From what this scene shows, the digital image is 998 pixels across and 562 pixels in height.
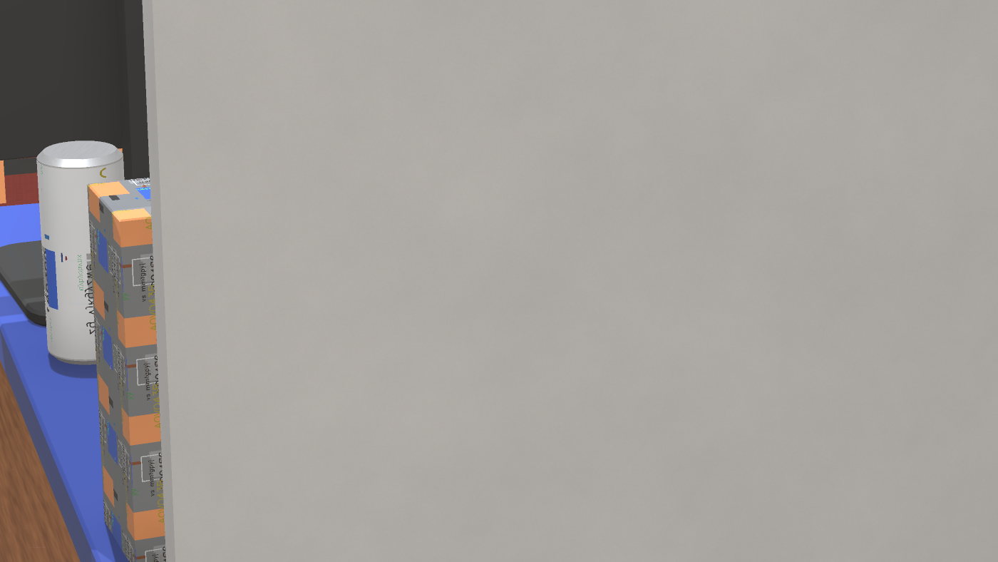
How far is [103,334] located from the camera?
3.809 ft

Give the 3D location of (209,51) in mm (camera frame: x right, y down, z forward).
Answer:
(-104, -83, 826)

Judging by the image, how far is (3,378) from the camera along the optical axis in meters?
3.378

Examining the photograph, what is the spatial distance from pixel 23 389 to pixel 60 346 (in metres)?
0.040

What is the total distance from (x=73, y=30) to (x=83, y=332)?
226 millimetres

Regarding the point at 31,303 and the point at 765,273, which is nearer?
the point at 765,273

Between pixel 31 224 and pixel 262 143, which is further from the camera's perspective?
pixel 31 224

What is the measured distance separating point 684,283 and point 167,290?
0.210m

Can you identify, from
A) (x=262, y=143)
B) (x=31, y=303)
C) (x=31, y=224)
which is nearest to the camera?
(x=262, y=143)

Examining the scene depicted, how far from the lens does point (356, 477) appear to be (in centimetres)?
89.7

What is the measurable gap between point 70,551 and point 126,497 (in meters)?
1.706

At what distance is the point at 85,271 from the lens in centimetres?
141.8

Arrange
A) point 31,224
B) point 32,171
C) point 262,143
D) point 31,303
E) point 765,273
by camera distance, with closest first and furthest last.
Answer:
point 262,143 → point 765,273 → point 31,303 → point 31,224 → point 32,171

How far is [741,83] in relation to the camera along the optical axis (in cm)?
90.1

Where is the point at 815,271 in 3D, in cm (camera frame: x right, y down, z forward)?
(13.0, -0.4, 93.8)

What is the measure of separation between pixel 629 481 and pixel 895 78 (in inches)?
7.72

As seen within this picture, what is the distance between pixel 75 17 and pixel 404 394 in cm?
71.7

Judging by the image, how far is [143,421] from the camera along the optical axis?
1.131 meters

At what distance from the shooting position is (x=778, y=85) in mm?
907

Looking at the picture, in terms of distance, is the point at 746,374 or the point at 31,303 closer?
the point at 746,374

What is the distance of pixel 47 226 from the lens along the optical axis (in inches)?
55.80

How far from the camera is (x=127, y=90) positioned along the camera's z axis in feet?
5.038

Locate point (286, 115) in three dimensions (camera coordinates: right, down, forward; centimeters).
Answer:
(-7.8, -6.1, 84.3)
